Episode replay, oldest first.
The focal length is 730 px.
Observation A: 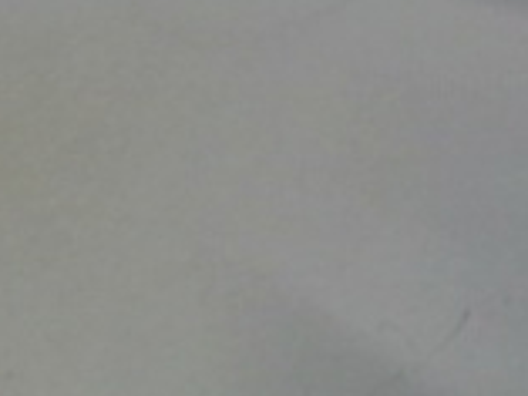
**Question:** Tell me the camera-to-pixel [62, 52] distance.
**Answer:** 10.5 in

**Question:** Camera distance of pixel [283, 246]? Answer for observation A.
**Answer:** 7.0 in

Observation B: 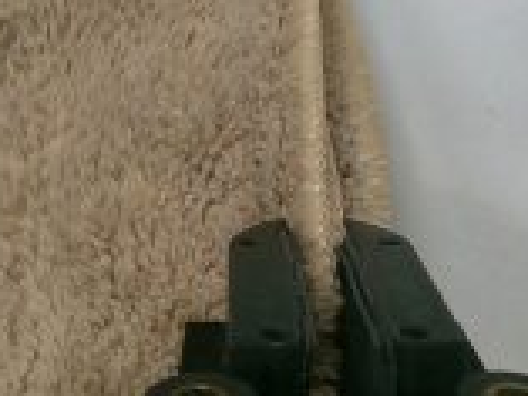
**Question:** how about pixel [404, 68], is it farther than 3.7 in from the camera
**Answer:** yes

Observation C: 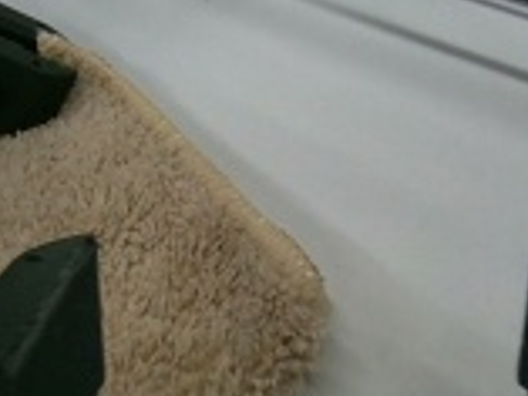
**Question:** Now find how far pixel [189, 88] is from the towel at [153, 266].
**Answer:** 2.6 in

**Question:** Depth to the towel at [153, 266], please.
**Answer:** 6.3 in

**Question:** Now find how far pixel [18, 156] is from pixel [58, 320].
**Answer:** 4.7 in

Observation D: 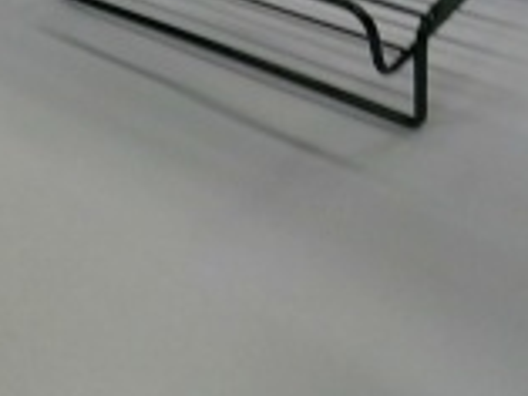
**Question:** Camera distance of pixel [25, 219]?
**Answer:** 9.9 in

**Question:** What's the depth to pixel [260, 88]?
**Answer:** 11.0 in

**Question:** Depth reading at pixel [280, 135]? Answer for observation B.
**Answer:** 5.4 in

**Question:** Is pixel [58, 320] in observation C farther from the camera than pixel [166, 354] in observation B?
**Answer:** no

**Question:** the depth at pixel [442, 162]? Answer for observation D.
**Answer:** 9.4 in

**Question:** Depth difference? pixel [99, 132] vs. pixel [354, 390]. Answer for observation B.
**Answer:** 3.3 in

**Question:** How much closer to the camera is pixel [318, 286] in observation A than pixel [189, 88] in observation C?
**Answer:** 1.7 in

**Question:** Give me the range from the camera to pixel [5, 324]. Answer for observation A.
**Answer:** 7.3 in

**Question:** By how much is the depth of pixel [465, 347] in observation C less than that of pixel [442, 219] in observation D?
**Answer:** 3.1 in

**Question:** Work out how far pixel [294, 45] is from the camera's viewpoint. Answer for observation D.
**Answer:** 11.7 in

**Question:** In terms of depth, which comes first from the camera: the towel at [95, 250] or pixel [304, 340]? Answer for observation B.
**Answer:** pixel [304, 340]

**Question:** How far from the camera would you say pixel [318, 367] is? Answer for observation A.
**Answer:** 6.0 in

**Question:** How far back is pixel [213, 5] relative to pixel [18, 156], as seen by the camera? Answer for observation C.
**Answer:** 1.6 in

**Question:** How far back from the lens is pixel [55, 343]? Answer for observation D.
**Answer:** 8.4 in

